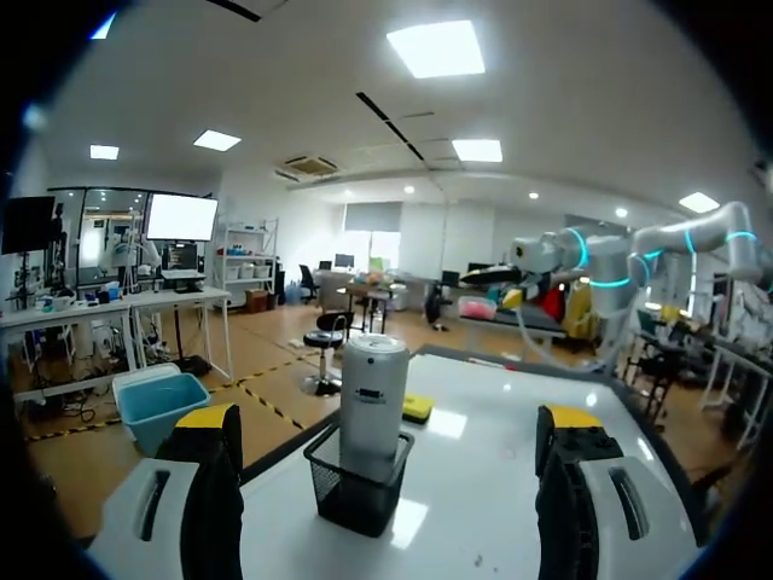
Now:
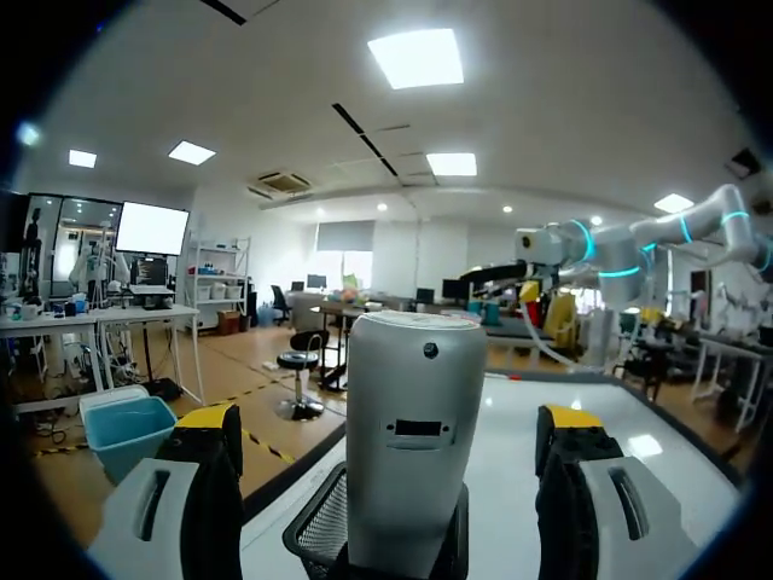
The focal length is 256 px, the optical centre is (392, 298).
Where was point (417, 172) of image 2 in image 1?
[443, 156]
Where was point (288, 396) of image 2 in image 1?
[312, 373]
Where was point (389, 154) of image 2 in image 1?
[415, 139]
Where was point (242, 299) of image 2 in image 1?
[270, 278]
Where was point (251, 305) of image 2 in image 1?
[279, 283]
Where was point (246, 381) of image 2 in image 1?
[273, 358]
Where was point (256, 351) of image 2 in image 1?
[283, 328]
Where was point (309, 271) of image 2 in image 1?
[337, 250]
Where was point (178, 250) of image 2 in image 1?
[208, 237]
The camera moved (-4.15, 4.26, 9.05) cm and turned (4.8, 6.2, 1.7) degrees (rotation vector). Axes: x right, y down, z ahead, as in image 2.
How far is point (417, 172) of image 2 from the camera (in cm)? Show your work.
Match in image 1: (443, 156)
Lens distortion: too large to triangulate
Depth by eye ≈ 336.3 cm
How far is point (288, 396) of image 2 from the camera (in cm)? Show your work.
Match in image 1: (312, 373)
Lens distortion: too large to triangulate
Depth by eye ≈ 193.1 cm
